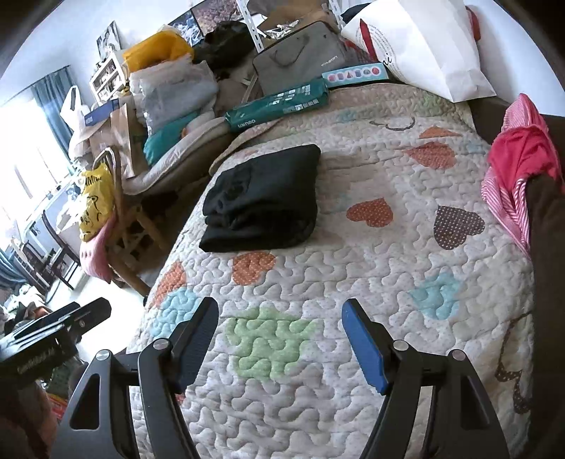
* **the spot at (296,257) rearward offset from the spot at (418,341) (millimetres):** 119
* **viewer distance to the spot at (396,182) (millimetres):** 287
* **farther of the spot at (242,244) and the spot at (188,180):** spot at (188,180)
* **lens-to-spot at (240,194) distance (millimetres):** 304
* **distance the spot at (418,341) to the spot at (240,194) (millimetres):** 283
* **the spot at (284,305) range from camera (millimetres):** 220
